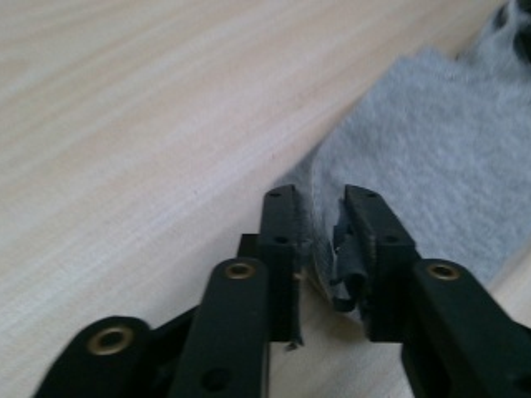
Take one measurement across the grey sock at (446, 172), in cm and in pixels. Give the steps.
True size ≈ 8.7 cm
Edges: (366, 92), (520, 246)
Size in pixels = √((520 − 366)² + (246 − 92)²) = 218 px
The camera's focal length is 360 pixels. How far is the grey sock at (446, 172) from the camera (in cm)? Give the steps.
Depth = focal length × true size ÷ size in pixels = 360 × 8.7 ÷ 218 = 14.4 cm
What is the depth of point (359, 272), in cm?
8.3
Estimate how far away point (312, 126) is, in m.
0.157
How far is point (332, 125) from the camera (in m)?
0.159
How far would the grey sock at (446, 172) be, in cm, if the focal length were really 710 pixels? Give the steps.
Depth = focal length × true size ÷ size in pixels = 710 × 8.7 ÷ 218 = 28.3 cm
